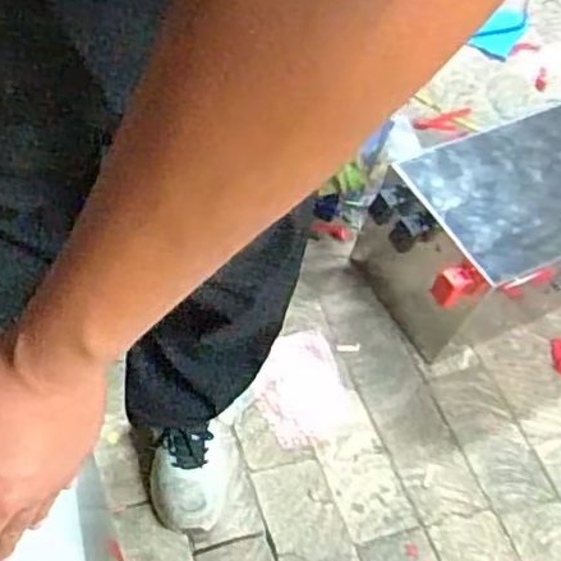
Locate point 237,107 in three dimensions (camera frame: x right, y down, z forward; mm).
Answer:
(-15, -58, 253)

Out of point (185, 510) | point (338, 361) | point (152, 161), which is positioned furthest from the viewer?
point (338, 361)

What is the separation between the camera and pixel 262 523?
107.9cm

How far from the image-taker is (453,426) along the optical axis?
1.232 metres

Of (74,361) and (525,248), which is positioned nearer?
(74,361)

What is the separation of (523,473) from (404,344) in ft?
0.892

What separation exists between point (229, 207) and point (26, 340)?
134 millimetres

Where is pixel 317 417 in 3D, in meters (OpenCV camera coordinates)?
(0.056, 0.220, 1.198)

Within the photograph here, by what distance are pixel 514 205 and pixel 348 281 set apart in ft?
1.001

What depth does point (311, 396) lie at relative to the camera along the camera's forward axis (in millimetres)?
1215

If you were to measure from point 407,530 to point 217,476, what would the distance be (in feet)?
0.959

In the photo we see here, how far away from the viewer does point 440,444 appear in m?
1.215

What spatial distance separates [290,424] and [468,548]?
31.3 centimetres

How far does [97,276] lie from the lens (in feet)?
1.019

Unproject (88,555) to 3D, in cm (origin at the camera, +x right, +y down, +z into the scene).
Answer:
(-26.5, 38.3, 97.9)

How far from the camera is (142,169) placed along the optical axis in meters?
0.284

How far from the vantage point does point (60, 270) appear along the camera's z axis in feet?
1.090

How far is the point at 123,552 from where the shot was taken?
100.5cm

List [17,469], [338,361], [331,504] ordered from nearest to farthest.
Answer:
[17,469], [331,504], [338,361]

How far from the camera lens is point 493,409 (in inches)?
51.76

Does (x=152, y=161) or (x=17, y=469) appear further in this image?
(x=17, y=469)

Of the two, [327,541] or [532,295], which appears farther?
[532,295]

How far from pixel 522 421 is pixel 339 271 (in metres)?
0.395
